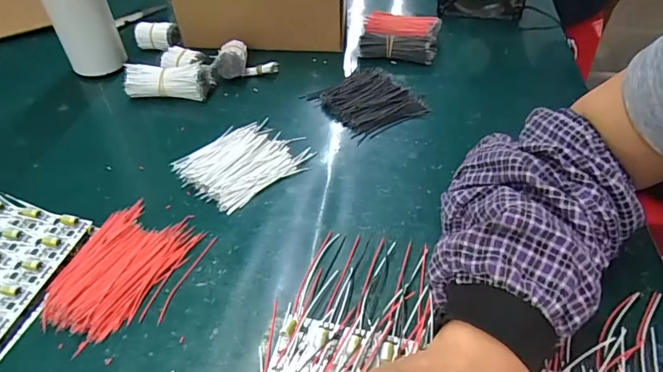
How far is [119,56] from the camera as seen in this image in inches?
22.26

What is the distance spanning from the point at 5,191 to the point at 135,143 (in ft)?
0.397

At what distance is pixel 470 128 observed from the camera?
47.1cm

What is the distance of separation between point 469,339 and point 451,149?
0.244 meters

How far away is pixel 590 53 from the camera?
1252mm

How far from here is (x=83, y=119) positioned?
1.629ft

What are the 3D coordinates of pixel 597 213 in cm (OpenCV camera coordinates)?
(17.4, 1.8, 28.8)

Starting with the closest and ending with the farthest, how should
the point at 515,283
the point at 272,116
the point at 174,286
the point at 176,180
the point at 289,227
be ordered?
the point at 515,283, the point at 174,286, the point at 289,227, the point at 176,180, the point at 272,116

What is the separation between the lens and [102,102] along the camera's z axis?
20.79 inches

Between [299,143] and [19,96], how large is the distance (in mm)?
350

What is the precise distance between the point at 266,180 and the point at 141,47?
32.8 cm

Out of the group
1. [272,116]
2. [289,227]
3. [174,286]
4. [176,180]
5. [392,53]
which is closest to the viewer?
[174,286]

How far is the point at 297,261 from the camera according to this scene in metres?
0.353

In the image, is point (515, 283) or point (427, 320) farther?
point (427, 320)

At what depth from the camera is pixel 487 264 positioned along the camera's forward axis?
26.1cm

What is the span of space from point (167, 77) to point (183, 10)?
0.127m

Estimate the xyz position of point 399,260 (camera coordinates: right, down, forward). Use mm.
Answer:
(55, 60, 353)

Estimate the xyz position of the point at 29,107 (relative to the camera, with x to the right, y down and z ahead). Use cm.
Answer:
(-34.8, -9.0, 50.8)

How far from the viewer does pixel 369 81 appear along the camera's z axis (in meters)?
0.520

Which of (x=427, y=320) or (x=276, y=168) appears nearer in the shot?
(x=427, y=320)

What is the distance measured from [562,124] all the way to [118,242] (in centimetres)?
35.7

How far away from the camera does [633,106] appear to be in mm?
290

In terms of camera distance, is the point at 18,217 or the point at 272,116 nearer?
the point at 18,217
